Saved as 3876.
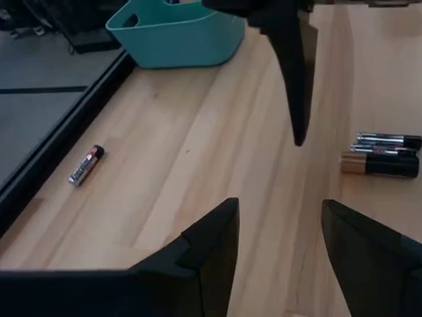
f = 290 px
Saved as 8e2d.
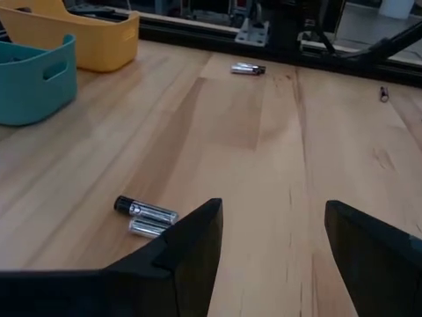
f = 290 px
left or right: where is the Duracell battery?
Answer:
Left.
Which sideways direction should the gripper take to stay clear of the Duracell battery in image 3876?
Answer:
Left.
